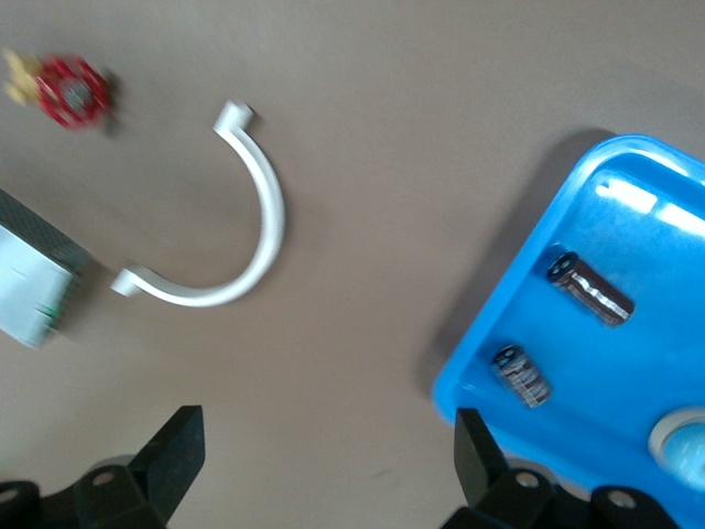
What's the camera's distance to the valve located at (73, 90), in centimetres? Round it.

The valve located at (73, 90) sits about 31 cm away.

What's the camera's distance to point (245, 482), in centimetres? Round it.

Point (245, 482) sits about 46 cm away.

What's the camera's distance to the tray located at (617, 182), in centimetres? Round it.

The tray located at (617, 182) sits about 32 cm away.

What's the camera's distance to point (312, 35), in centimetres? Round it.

Point (312, 35) sits about 31 cm away.

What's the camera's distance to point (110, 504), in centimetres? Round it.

Point (110, 504) sits about 9 cm away.

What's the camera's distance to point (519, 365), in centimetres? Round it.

Point (519, 365) sits about 34 cm away.

